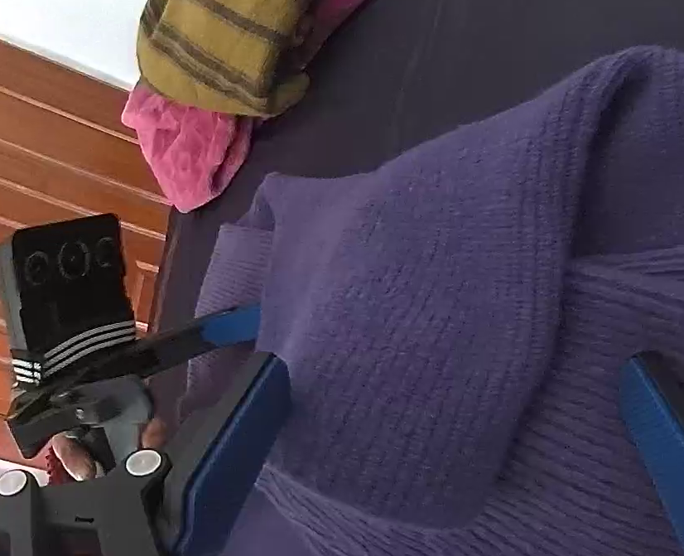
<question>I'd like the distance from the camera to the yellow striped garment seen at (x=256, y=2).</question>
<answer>Around 0.330 m.</answer>
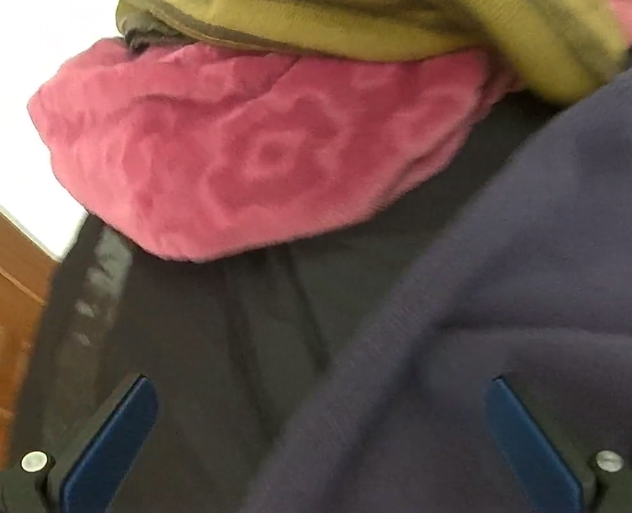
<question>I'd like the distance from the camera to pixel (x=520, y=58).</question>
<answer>Around 0.192 m.</answer>
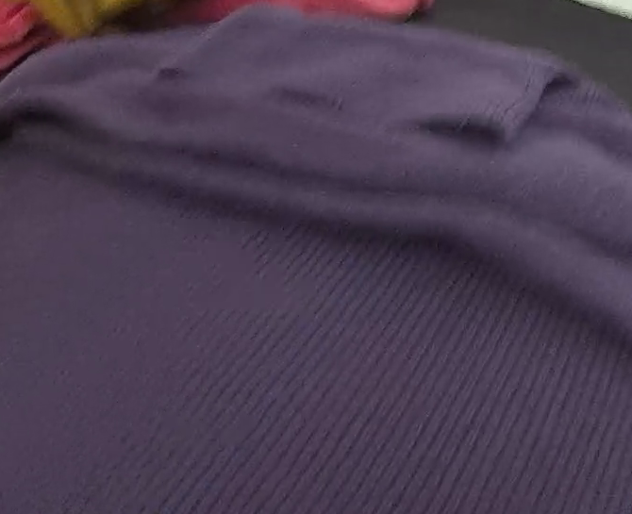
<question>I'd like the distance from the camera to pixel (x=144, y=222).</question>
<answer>Around 0.245 m.</answer>
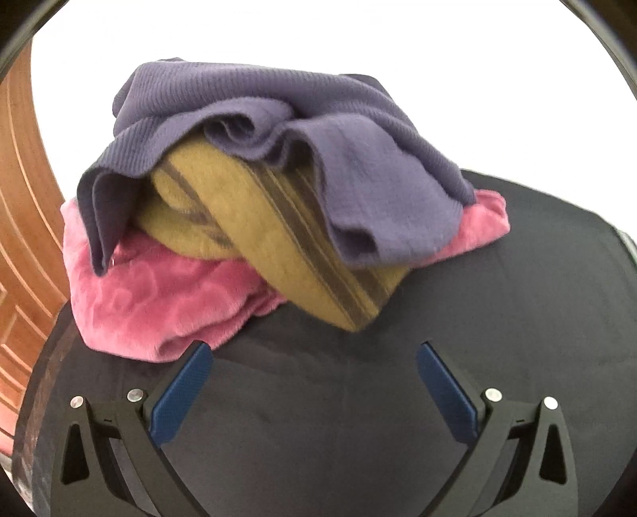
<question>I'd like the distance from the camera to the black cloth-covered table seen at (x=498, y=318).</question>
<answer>Around 0.216 m.</answer>
